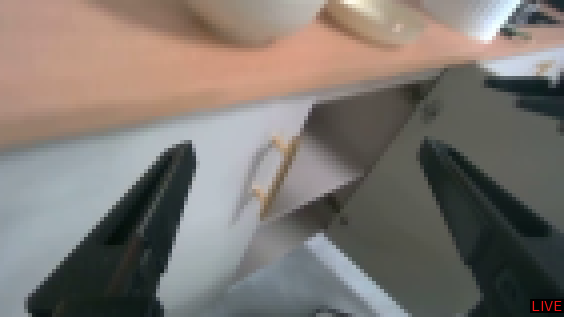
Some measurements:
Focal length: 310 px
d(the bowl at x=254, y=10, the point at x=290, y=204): 48.2 centimeters
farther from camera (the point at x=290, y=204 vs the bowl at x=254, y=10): The point at x=290, y=204
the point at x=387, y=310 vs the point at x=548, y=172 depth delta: 43.2 centimeters
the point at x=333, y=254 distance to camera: 107.7 centimeters
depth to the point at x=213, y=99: 22.4 centimeters
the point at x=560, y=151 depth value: 53.1 centimeters
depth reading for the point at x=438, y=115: 65.0 centimeters
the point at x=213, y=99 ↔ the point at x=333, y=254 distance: 96.5 centimeters
